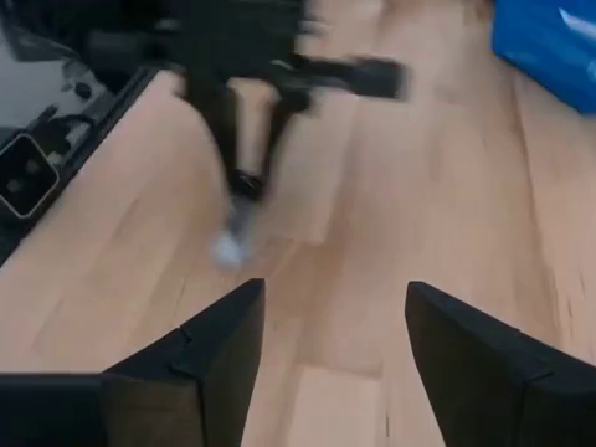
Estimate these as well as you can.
What's the range from the camera to the spot at (42, 358), in mm? Return JSON. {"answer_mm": 217}
I need to know: is the spot at (565, 245) nearer the camera than the spot at (360, 44) is? Return JSON. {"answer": true}
Estimate the real-world distance between the spot at (42, 358) and the spot at (360, 44). [mm] Return JSON. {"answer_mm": 385}
